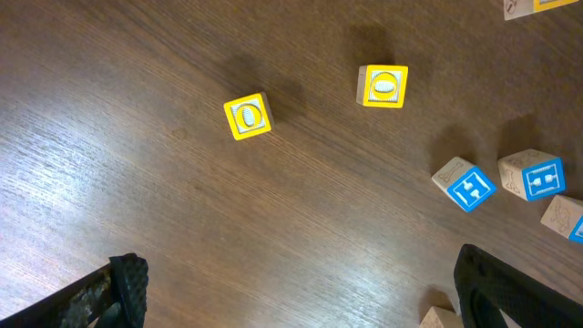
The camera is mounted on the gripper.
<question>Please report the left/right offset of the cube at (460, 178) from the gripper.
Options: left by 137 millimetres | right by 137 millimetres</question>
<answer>right by 137 millimetres</answer>
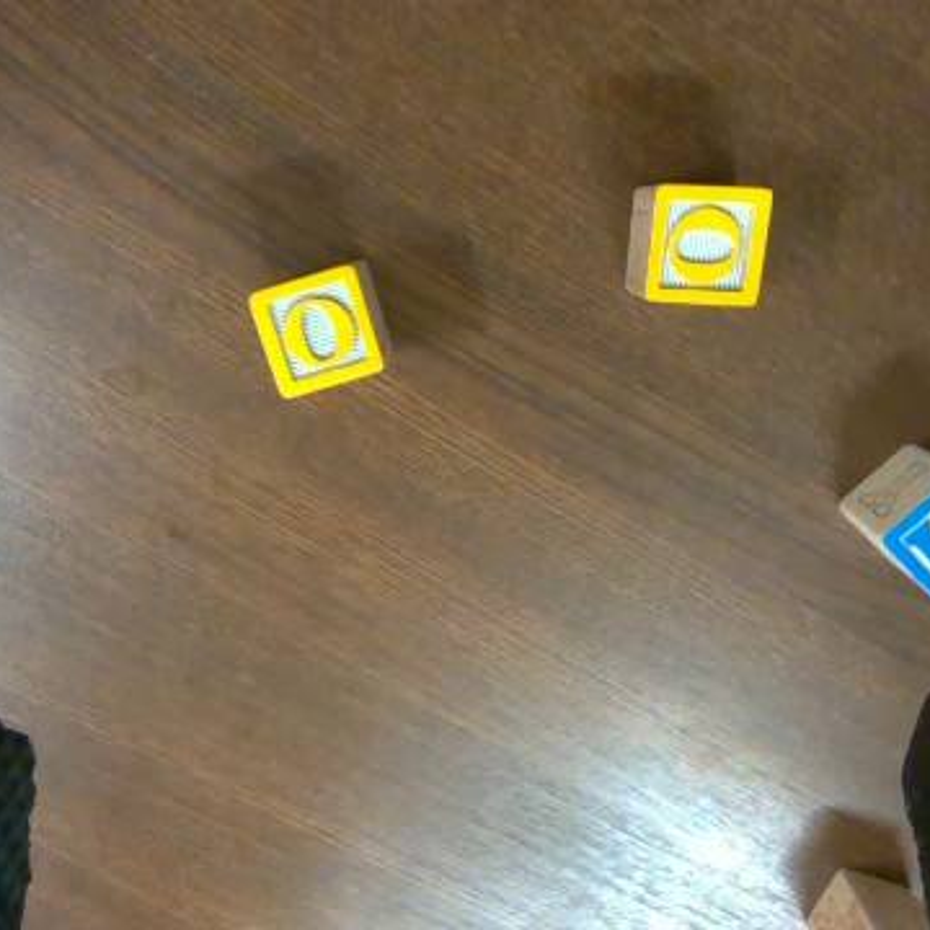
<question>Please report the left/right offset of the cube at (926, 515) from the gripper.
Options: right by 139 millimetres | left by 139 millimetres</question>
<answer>right by 139 millimetres</answer>
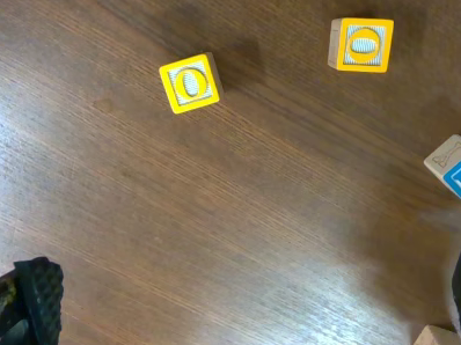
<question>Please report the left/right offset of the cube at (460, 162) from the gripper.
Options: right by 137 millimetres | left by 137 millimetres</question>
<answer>right by 137 millimetres</answer>
